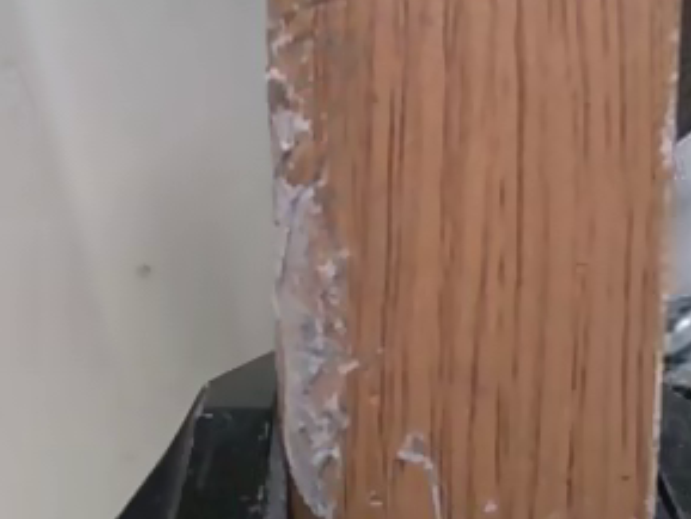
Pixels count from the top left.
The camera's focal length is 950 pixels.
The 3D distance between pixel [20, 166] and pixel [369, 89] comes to 19 centimeters.
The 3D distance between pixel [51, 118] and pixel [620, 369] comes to 22 centimeters.
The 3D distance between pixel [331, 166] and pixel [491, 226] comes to 1 centimeter.
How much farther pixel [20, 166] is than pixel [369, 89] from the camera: 18 centimeters.
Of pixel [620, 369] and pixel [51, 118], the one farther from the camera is pixel [51, 118].
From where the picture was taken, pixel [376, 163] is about 6 centimeters away.
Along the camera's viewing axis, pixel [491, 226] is 6 centimeters out.
